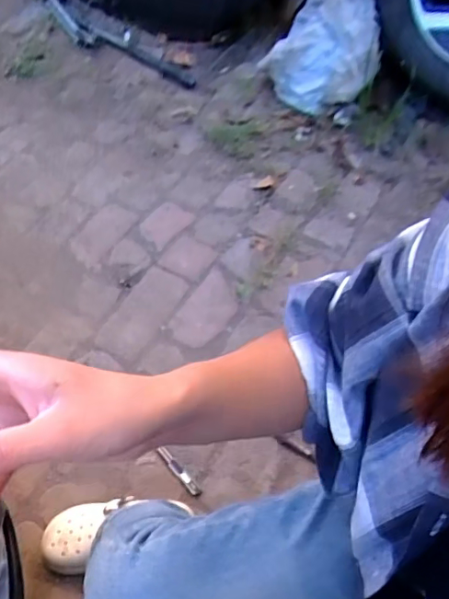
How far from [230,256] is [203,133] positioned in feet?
1.404

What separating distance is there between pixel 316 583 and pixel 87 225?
1.027 metres

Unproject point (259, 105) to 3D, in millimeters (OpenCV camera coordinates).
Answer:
(97, -539, 1534)

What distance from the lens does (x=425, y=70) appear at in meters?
1.434

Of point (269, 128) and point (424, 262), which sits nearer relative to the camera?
point (424, 262)

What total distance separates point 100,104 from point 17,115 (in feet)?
0.788

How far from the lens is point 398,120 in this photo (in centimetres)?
146.1

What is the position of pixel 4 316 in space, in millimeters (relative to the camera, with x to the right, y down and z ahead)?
(-496, 40, 1172)

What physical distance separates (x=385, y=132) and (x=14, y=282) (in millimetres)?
1024

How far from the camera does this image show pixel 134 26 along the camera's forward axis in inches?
71.81

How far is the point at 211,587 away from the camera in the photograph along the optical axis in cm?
42.9

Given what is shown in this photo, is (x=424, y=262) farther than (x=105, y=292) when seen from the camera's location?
No

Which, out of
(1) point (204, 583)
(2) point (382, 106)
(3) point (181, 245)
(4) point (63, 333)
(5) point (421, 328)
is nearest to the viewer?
(5) point (421, 328)

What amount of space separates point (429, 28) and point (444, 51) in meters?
0.067

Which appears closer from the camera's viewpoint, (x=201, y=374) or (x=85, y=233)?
(x=201, y=374)

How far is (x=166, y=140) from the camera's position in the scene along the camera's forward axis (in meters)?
1.501

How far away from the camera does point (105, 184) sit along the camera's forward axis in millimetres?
1399

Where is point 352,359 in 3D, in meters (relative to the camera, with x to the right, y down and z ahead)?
(0.083, 0.039, 0.349)

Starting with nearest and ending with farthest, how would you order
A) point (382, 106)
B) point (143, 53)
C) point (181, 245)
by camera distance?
point (181, 245) < point (382, 106) < point (143, 53)

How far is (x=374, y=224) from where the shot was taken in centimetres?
129.8

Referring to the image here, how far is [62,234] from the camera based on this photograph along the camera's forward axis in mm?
1298

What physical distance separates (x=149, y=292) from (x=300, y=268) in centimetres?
34.8

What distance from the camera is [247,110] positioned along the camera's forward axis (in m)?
1.531
